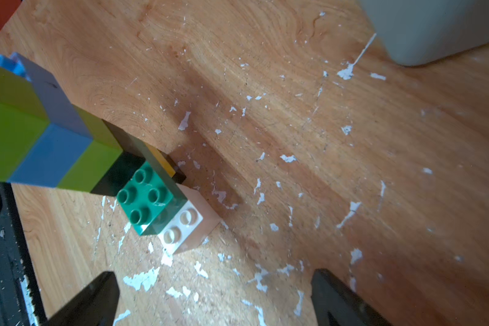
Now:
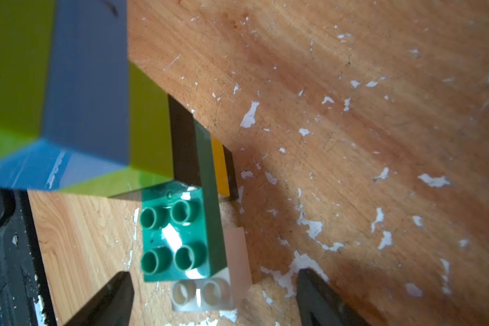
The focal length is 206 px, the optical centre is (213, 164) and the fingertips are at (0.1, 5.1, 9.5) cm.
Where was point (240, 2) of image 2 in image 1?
[180, 38]
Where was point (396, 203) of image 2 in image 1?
[268, 174]
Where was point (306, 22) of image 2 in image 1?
[222, 54]
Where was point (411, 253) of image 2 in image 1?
[274, 205]
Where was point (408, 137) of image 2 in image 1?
[276, 131]
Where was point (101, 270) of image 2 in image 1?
[76, 246]
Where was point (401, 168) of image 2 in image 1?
[271, 152]
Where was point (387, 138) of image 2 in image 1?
[265, 133]
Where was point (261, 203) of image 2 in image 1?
[190, 183]
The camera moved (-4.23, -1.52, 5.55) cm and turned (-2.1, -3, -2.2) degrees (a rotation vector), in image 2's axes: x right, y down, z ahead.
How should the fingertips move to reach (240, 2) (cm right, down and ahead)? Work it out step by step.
Match in image 1: (180, 38)
Lens distortion: small
With the camera's turn undone = (180, 38) rotated by (2.1, 3, 2.2) degrees = (195, 27)
Shift in x = 195 - 240 = -45 px
Pixels from centre = 195 - 213 = -18 px
Depth = (focal length * move right - pixels from centre * move ahead) / shift = (206 * (-4.23) - (-18) * 5.55) / (-45) = (-871.38 - (-99.9)) / (-45) = -771.48 / (-45) = 17.1 cm
Right of the camera ~ 2.2 cm
Down from the camera ~ -12.5 cm
Offset = (right, down, depth) - fingertips = (2.2, -12.5, 17.1) - (0.1, 5.1, 9.5) = (2.1, -17.6, 7.6) cm
Would closing now pinch that exact spot? no
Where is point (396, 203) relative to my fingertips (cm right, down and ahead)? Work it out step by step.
Match in image 1: (268, 174)
Lens distortion: small
With the camera's turn undone = (268, 174) rotated by (2.1, 3, 2.2) degrees = (279, 169)
Shift in x = 279 - 396 = -117 px
Pixels from centre = 279 - 213 = 66 px
Depth = (focal length * move right - pixels from centre * move ahead) / shift = (206 * (-4.23) - 66 * 5.55) / (-117) = (-871.38 - 366.3) / (-117) = -1237.68 / (-117) = 10.6 cm
Right of the camera = (x - centre x) * depth / focal length = (396 - 213) * 10.6 / 206 = 9.4 cm
Down from the camera = (y - centre y) * depth / focal length = (203 - 164) * 10.6 / 206 = 2.0 cm
Offset = (right, down, depth) - fingertips = (9.4, 2.0, 10.6) - (0.1, 5.1, 9.5) = (9.3, -3.1, 1.1) cm
Would closing now pinch that exact spot? no
